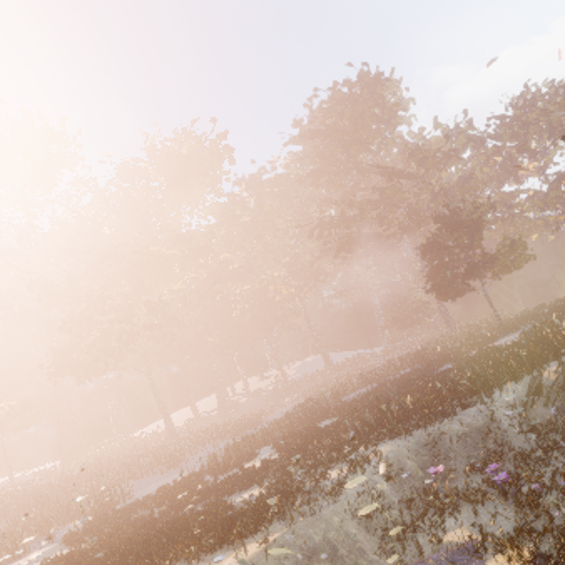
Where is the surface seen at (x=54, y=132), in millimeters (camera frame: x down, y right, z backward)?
(-17693, -26723, -60368)

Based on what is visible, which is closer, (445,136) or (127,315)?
(445,136)

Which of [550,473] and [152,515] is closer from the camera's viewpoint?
[550,473]

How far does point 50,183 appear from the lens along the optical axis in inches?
2335

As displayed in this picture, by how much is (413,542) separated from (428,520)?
1773 millimetres

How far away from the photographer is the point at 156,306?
164 ft

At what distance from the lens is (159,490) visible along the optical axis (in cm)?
2758

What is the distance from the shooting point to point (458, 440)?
1487 centimetres

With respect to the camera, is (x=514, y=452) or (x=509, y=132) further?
(x=509, y=132)

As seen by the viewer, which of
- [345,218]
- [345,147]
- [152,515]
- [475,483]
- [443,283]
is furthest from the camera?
[345,147]

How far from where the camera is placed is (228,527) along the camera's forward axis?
12.9 meters

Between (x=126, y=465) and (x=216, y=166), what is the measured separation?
1552 inches

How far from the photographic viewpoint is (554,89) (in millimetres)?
52641

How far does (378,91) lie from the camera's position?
49612 millimetres

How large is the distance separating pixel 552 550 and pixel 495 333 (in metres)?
28.7

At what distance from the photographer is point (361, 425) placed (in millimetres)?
21471

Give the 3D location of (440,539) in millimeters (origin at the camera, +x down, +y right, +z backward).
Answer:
(4764, 2954, -10664)

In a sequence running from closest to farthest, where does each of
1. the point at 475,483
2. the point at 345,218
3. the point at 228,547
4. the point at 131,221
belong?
the point at 228,547
the point at 475,483
the point at 345,218
the point at 131,221

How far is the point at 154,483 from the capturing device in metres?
37.7

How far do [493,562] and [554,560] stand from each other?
128cm

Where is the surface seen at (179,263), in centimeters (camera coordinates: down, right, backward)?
(-232, -1094, -5606)

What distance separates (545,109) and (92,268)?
45.9 metres

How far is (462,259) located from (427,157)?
12642 mm
